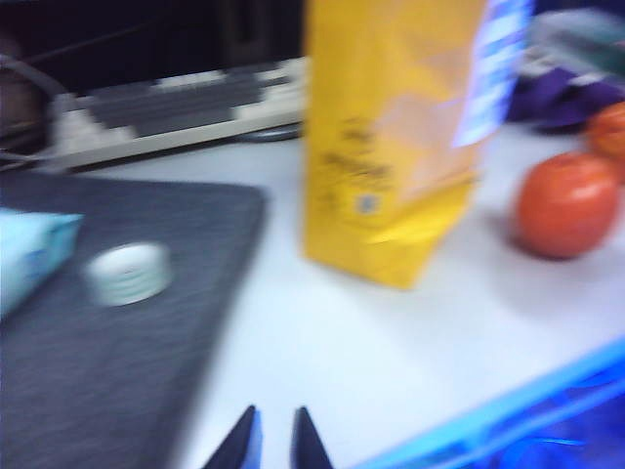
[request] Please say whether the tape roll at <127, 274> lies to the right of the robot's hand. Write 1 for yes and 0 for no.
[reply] 0
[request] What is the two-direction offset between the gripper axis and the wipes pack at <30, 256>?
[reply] Move 18.0 cm left and 7.2 cm down.
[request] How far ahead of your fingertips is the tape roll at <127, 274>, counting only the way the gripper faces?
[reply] 17.4 cm ahead.
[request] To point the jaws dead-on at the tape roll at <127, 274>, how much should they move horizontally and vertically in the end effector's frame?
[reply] The gripper should go 11.7 cm left and 8.2 cm down.
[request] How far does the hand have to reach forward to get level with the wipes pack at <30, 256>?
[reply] Estimated 18.0 cm.
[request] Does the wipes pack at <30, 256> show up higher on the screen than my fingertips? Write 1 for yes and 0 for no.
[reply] 1.
